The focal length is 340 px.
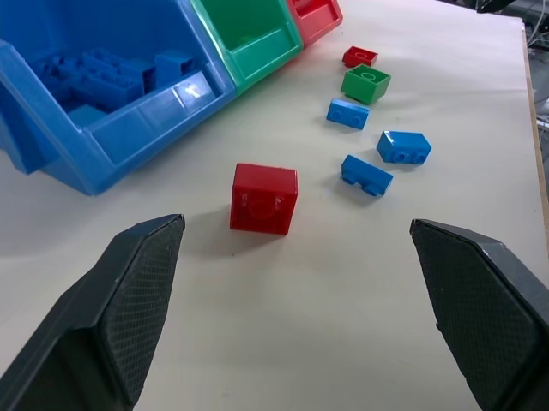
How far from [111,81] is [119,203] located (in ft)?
0.340

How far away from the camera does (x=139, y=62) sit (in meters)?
0.230

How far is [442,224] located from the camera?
0.093m

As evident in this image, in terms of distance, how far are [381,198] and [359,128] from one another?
8.4 centimetres

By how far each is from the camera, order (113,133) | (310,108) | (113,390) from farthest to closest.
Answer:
(310,108) → (113,133) → (113,390)

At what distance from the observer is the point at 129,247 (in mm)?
72

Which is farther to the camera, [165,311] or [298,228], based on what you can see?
[298,228]

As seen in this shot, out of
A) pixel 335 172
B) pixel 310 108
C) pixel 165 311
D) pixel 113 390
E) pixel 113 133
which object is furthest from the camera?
pixel 310 108

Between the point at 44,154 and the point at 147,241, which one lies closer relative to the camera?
the point at 147,241

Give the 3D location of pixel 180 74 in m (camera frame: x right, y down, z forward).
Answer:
(-0.058, -0.083, 0.209)

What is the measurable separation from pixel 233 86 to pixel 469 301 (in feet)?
0.646

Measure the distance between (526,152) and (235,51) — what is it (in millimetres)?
246

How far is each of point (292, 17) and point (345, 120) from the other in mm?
117

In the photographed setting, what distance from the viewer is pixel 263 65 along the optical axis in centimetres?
26.8

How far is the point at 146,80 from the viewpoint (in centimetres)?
22.7

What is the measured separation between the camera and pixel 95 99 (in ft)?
0.757

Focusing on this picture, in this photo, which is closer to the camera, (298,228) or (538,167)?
(298,228)

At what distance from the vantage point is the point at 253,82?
253mm

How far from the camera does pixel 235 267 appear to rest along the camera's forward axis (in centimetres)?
15.9

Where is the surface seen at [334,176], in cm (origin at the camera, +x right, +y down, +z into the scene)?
(3.9, -2.0, 22.1)

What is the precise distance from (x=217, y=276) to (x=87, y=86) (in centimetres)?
17.3

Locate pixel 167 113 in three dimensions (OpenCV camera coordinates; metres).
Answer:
(-0.058, -0.051, 0.184)

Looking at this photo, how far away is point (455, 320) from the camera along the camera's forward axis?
0.256 feet
